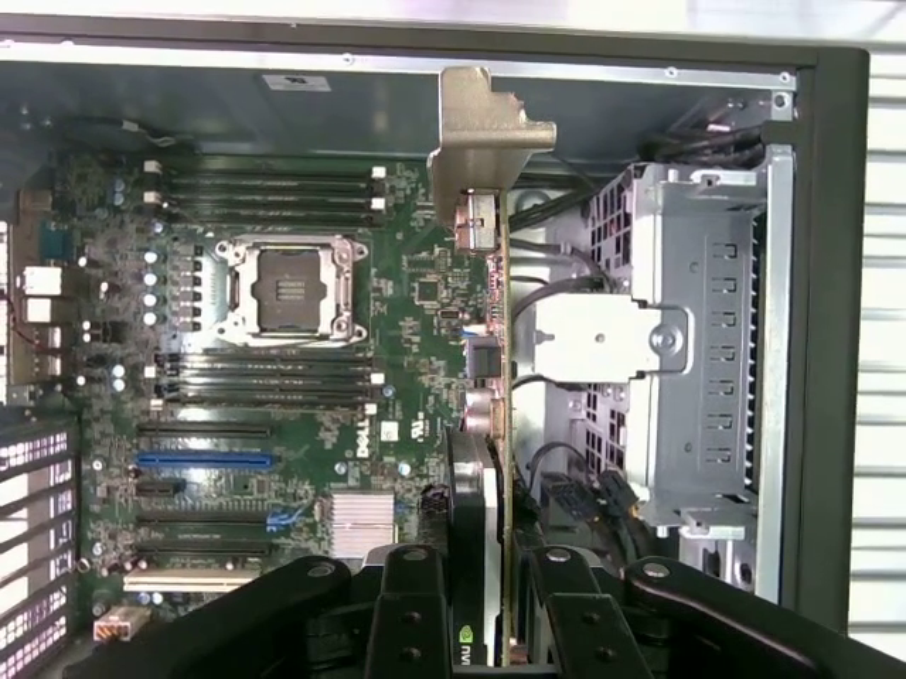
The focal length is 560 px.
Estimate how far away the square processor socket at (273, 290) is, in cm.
37.8
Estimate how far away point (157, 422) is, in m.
0.38
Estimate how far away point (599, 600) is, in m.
0.09
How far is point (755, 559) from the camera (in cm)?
26.5
